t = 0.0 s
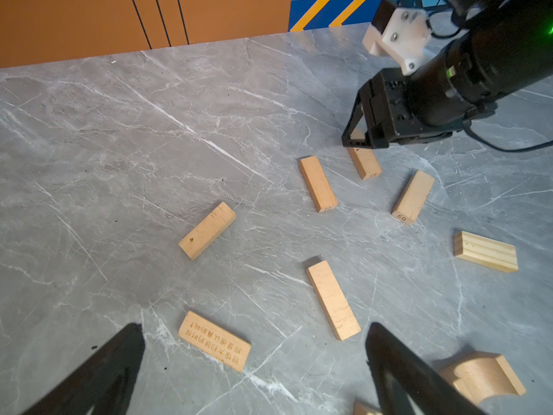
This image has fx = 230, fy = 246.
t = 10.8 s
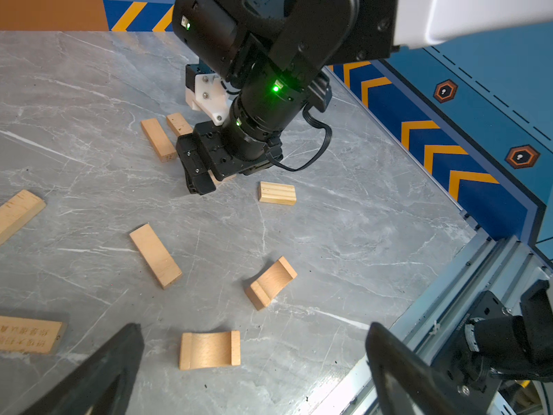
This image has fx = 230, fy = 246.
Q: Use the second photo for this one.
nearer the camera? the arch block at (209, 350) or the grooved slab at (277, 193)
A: arch block
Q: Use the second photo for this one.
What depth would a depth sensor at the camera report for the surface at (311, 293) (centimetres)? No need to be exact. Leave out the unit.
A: 33
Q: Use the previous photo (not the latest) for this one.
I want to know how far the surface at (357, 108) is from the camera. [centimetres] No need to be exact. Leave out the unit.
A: 28
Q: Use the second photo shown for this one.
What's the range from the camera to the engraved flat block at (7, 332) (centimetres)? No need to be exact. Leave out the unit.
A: 19
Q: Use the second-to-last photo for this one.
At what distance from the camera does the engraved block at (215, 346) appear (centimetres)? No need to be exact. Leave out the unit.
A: 24
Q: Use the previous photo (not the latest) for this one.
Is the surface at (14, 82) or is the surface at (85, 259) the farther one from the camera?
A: surface at (14, 82)
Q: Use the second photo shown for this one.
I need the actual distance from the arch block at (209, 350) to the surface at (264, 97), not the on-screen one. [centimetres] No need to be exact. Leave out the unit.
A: 24
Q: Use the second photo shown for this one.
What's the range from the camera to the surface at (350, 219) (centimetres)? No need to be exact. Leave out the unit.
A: 42
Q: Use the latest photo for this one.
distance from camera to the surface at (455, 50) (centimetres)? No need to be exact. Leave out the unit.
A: 53
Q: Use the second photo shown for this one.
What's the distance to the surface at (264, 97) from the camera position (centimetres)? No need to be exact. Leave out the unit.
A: 20
